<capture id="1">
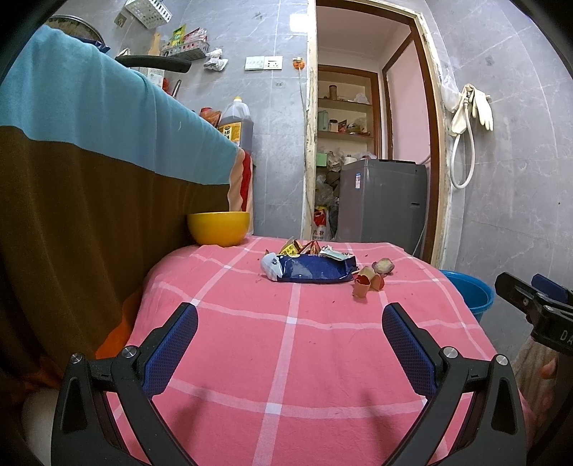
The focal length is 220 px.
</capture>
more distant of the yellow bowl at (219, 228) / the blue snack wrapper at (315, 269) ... the yellow bowl
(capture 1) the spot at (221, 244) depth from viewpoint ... 411 mm
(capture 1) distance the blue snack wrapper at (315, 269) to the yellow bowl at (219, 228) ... 208 mm
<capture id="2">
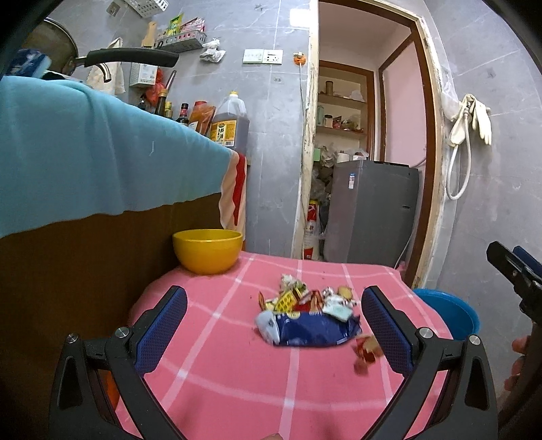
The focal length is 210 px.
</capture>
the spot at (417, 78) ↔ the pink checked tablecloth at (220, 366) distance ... 1870 mm
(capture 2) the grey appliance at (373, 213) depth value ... 1171 mm
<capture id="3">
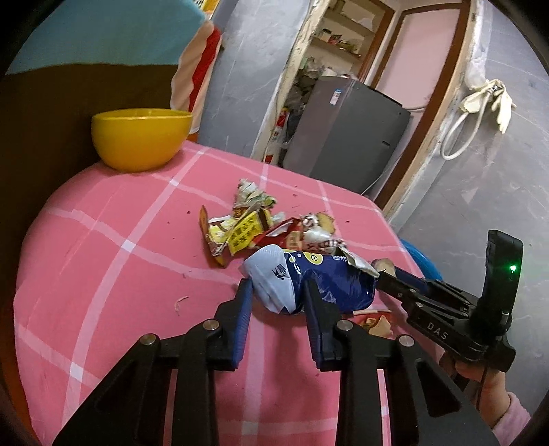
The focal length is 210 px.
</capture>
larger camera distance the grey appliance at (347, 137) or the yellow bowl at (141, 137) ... the grey appliance
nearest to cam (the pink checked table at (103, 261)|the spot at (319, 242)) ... the pink checked table at (103, 261)
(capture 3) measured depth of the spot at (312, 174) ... 1168 mm
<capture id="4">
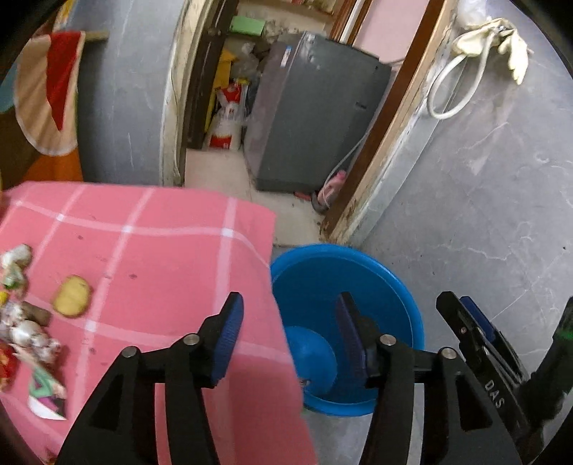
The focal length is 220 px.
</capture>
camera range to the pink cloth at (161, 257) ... 165 mm
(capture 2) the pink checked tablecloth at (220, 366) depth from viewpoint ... 171 mm
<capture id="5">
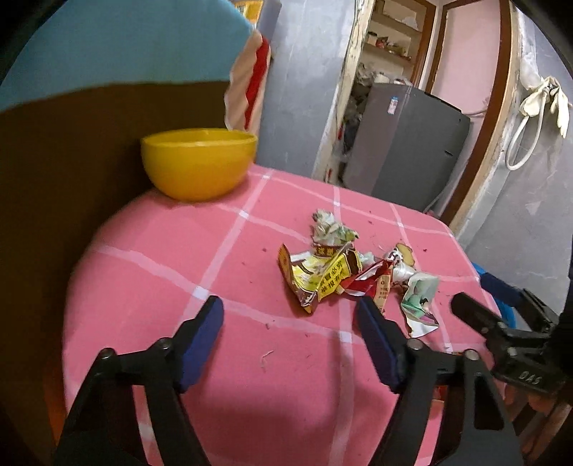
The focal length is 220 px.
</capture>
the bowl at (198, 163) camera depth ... 176 mm
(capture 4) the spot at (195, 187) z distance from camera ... 1019 mm
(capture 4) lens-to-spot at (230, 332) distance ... 92 mm
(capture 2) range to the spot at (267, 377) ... 165 mm
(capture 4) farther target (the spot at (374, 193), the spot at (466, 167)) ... the spot at (374, 193)
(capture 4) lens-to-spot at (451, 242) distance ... 548 mm
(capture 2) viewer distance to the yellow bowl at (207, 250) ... 322 mm
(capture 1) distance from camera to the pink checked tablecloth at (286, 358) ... 154 mm
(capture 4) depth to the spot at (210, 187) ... 1053 mm
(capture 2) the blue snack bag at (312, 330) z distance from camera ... 211 mm
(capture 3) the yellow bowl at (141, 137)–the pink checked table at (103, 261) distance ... 127 mm
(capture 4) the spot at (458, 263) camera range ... 516 mm
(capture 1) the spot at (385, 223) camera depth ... 1266 mm
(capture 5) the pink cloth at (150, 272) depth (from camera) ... 130 mm
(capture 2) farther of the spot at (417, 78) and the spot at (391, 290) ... the spot at (417, 78)
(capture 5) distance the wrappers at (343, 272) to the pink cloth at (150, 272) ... 138 mm
